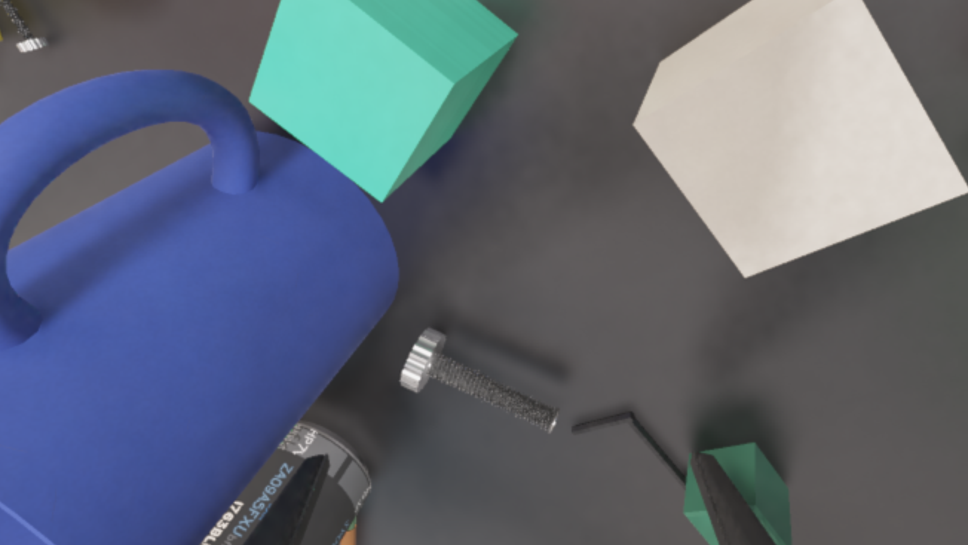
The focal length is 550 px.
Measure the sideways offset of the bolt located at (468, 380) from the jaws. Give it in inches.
Left: 0.5 inches
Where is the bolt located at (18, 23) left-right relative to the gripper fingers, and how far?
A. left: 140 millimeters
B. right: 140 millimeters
A. left: 140 millimeters
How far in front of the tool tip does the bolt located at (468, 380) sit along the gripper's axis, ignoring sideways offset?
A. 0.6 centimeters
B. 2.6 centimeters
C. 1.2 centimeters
B. 2.6 centimeters
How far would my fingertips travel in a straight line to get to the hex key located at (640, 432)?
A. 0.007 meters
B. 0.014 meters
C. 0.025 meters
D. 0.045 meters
D. 0.045 meters
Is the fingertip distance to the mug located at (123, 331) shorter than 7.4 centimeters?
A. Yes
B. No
B. No
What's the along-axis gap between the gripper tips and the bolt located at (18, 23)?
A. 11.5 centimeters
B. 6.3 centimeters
B. 6.3 centimeters
